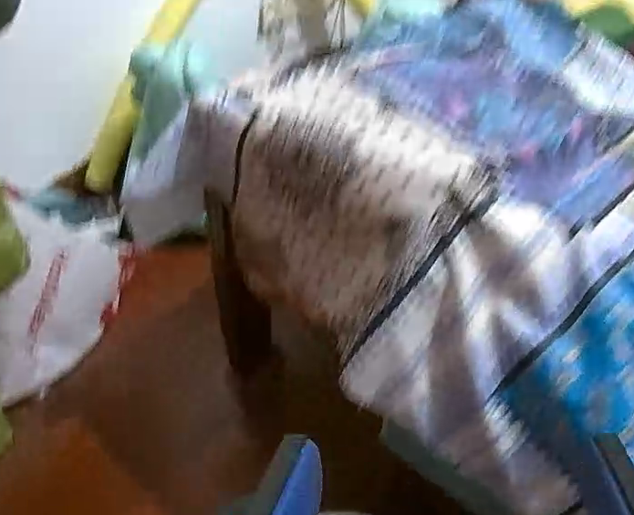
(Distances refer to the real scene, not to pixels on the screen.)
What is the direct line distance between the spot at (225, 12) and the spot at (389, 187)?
91.5 cm

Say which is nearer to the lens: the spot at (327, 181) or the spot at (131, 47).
the spot at (327, 181)

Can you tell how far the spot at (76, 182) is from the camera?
108.9 cm

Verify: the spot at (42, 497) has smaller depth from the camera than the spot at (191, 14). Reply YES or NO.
YES

